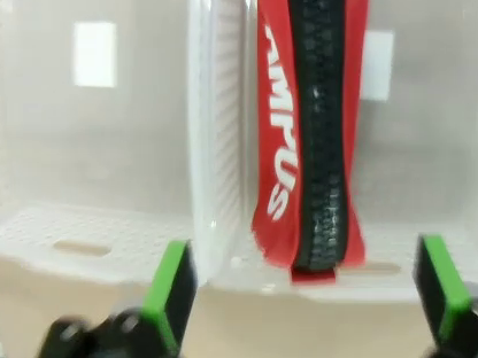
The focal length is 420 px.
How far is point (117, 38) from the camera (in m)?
0.30
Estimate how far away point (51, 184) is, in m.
0.33
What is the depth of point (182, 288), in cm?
12.4
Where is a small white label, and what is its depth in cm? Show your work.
Pixel: (379, 40)
Endpoints: (374, 100), (380, 31)
Apparent size = √((380 − 374)² + (100 − 31)²) = 69 px
Physical size ≈ 5.1 cm
Depth = focal length × physical size ÷ apparent size = 420 × 5.1 ÷ 69 = 31.0 cm
